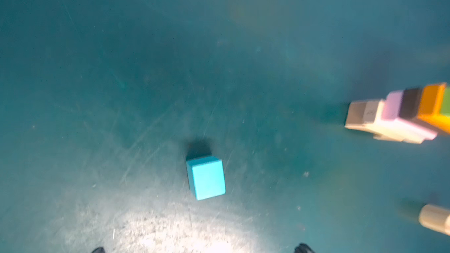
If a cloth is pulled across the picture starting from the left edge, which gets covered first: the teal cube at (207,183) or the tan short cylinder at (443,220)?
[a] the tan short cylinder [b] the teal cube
[b] the teal cube
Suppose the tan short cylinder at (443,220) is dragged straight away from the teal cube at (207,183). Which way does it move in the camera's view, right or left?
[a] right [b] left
[a] right
